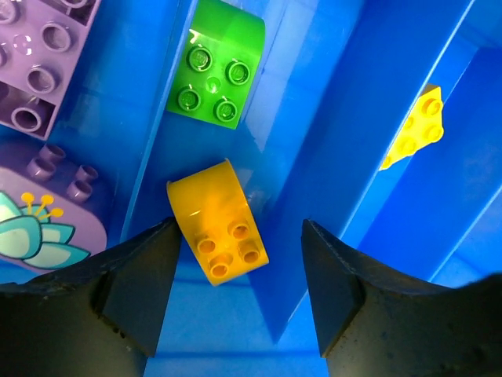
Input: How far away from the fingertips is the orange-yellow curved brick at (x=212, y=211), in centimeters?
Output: 2.1
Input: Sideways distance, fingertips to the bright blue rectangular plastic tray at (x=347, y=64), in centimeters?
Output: right: 5.3
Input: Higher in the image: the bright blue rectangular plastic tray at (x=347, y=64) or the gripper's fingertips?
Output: the bright blue rectangular plastic tray at (x=347, y=64)
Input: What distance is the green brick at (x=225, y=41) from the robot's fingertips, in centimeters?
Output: 8.1
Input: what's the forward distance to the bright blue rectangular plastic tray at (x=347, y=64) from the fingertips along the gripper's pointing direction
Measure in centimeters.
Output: 6.2
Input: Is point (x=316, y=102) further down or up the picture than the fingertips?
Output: up
